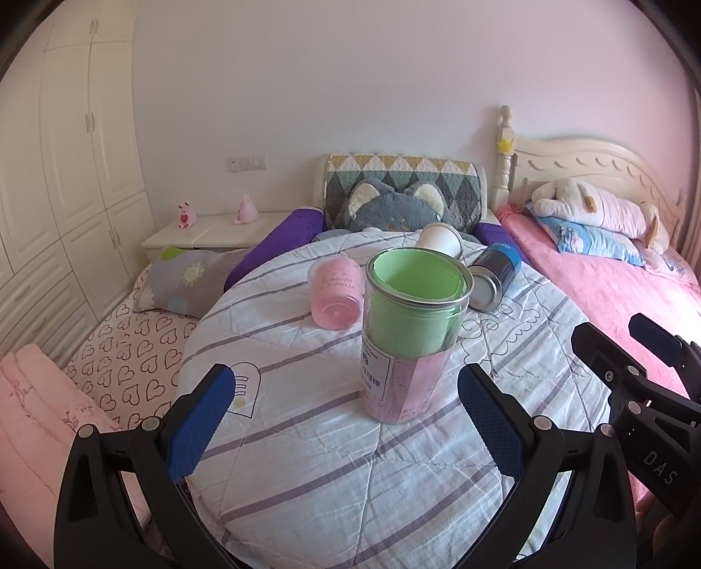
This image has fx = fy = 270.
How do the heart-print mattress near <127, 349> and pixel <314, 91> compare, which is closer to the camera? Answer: heart-print mattress near <127, 349>
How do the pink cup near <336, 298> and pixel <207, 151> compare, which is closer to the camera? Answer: pink cup near <336, 298>
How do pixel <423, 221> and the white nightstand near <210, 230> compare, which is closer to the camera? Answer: pixel <423, 221>
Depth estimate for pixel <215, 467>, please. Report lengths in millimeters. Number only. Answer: 164
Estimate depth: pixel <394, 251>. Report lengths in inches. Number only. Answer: 7.0
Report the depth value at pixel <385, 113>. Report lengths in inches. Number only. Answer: 40.4
